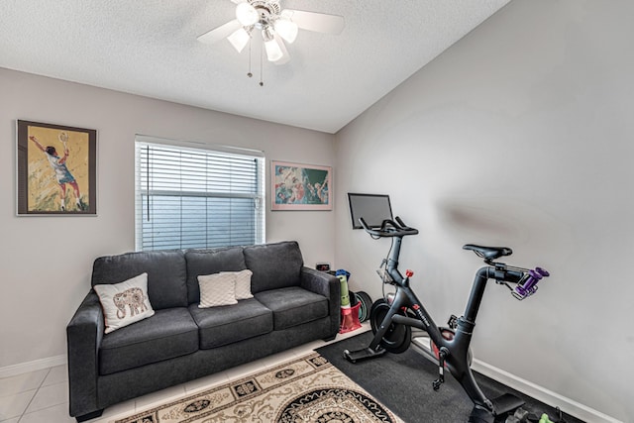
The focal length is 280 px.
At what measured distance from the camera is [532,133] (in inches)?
84.5

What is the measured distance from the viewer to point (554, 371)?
2.03 metres

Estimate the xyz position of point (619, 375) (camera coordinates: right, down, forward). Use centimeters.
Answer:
(191, 104, 177)

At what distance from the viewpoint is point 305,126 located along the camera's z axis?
12.6 feet

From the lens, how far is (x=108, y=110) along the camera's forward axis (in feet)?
8.71

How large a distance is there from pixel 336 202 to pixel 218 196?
5.51 ft

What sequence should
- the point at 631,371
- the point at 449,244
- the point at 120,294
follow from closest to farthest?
1. the point at 631,371
2. the point at 120,294
3. the point at 449,244

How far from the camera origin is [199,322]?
2.26 metres

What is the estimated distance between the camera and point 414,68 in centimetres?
293

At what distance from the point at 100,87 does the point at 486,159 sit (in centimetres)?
356

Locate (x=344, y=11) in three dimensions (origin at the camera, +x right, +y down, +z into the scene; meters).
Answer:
(0.21, -1.54, 2.15)

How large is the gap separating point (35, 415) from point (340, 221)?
335 centimetres

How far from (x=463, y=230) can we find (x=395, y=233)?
0.66 m

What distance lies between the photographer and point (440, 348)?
2166 millimetres

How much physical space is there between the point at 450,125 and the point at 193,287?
2.93 metres

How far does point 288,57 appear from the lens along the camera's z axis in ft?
6.81

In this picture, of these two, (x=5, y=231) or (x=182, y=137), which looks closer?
(x=5, y=231)

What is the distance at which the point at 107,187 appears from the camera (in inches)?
105

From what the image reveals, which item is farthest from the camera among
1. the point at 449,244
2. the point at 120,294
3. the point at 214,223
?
the point at 214,223

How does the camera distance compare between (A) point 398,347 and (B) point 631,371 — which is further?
(A) point 398,347

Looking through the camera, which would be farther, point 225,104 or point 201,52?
point 225,104

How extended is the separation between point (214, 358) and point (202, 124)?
93.5 inches

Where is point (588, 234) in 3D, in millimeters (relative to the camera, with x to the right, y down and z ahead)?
(1831, 153, 1887)
